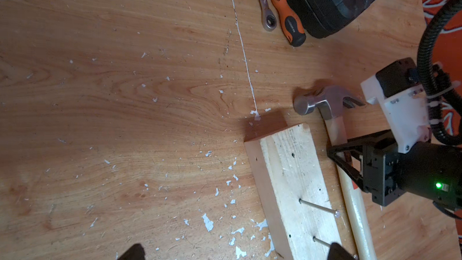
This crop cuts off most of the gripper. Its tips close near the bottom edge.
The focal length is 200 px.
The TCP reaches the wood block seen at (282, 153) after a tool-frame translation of 5.5 centimetres right, 2.7 centimetres down and 13.9 centimetres forward.
